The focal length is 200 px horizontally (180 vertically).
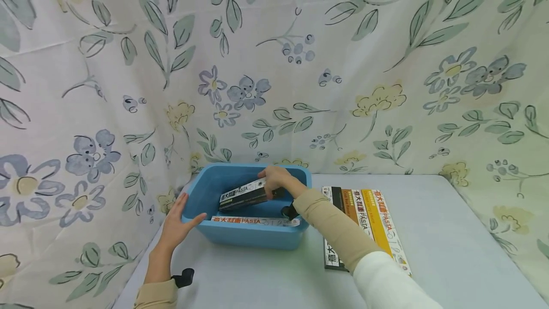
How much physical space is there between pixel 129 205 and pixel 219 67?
17.45 inches

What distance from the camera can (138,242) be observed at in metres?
0.564

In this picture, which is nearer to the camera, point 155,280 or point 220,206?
point 155,280

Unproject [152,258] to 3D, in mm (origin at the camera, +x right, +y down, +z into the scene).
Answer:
(-252, 237, 413)

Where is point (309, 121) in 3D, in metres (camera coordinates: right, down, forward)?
(0.107, -0.113, 0.620)

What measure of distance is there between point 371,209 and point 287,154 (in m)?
0.335

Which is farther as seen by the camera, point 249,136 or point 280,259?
point 249,136

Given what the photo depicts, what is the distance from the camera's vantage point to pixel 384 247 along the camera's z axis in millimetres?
526

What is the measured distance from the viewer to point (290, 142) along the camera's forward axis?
685 mm

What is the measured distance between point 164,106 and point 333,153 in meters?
0.576

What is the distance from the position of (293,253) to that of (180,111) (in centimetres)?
55.2

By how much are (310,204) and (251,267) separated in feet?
1.082

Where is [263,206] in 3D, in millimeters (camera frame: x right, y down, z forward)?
(-38, 188, 658)

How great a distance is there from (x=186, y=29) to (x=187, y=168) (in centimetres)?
51.9

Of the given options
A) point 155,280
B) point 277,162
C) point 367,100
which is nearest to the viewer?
point 155,280

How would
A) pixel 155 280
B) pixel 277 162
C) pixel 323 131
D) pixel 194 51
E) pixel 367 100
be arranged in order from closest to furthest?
pixel 155 280 < pixel 194 51 < pixel 367 100 < pixel 323 131 < pixel 277 162

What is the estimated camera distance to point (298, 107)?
58.0 centimetres

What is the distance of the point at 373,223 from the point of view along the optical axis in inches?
23.02

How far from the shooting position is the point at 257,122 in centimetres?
61.5

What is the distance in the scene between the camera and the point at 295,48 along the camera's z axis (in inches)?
18.47

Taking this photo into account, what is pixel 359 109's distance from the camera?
571mm

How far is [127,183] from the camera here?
1.615 ft
